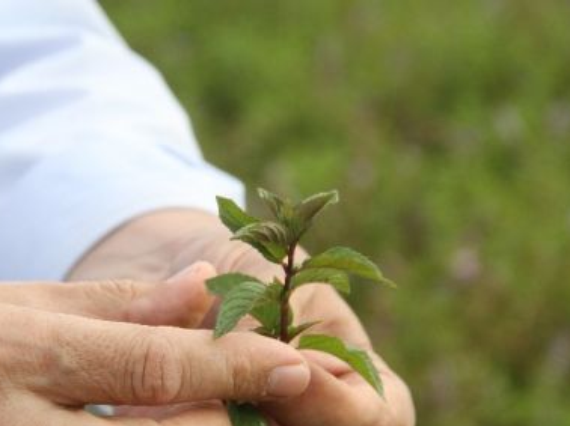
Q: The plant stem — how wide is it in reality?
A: 0.003m
